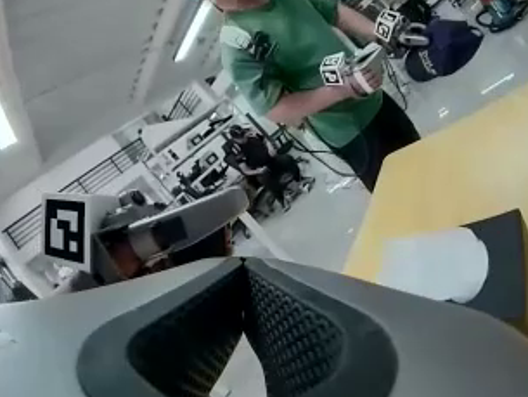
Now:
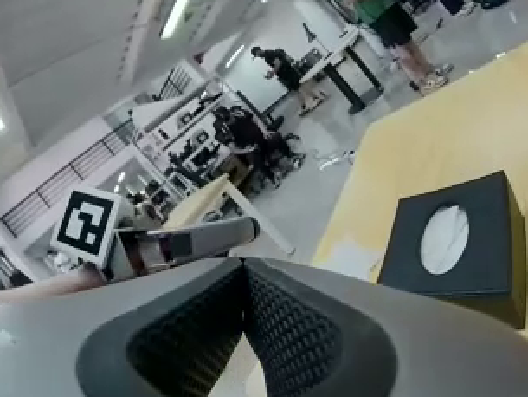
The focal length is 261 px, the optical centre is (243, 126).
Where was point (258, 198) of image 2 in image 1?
[268, 221]
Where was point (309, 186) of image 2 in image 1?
[319, 210]
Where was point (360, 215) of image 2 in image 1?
[380, 247]
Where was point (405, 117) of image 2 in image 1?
[420, 150]
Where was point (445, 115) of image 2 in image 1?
[460, 150]
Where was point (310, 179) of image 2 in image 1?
[320, 203]
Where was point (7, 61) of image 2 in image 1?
[23, 78]
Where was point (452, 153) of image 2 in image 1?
[467, 188]
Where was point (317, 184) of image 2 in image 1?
[328, 209]
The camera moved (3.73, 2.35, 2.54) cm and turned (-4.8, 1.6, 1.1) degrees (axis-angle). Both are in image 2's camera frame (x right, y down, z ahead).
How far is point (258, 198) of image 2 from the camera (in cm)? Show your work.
Match in image 1: (268, 221)
Lens distortion: small
Without the rotation = (268, 221) rotated by (4.8, -1.6, -1.1) degrees = (262, 196)
Parallax in x = 262 − 258 = 4 px, too small to triangulate
Estimated depth ≈ 338.6 cm
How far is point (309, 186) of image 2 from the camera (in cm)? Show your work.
Match in image 1: (319, 210)
Lens distortion: small
Without the rotation = (319, 210) rotated by (4.8, -1.6, -1.1) degrees = (311, 185)
Parallax in x = 311 − 309 = 2 px, too small to triangulate
Estimated depth ≈ 256.2 cm
